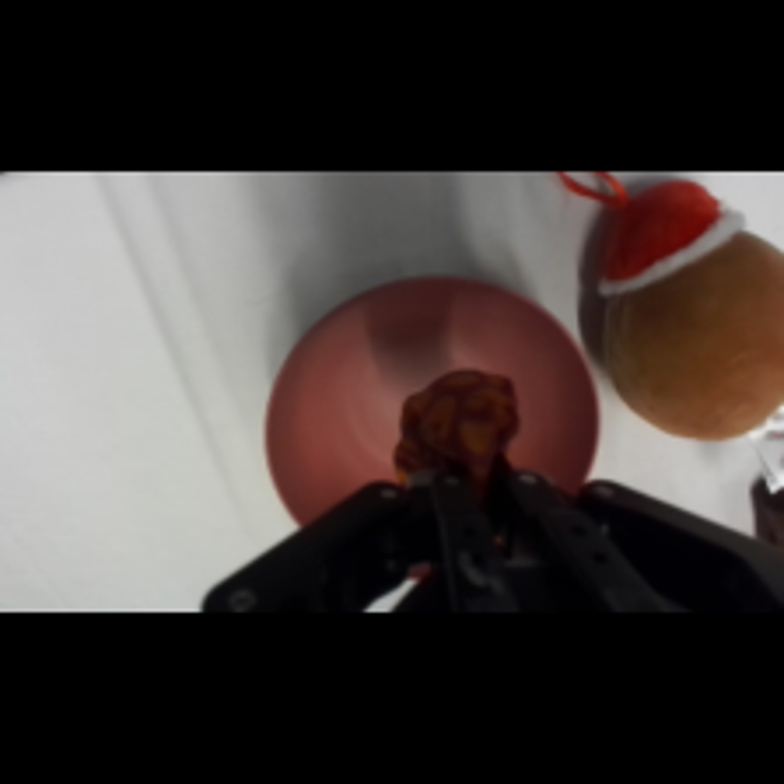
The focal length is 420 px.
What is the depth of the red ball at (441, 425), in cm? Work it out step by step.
Actual size ≈ 4.0 cm
Edge pixels: (402, 420), (513, 436)
Size in the image = sqrt((513 - 402)^2 + (436 - 420)^2) = 112 px
Distance = focal length * actual size / size in the image = 420 * 4.0 / 112 = 15.0 cm
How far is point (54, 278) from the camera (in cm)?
24.9
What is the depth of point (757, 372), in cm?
19.3
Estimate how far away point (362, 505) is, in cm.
10.9
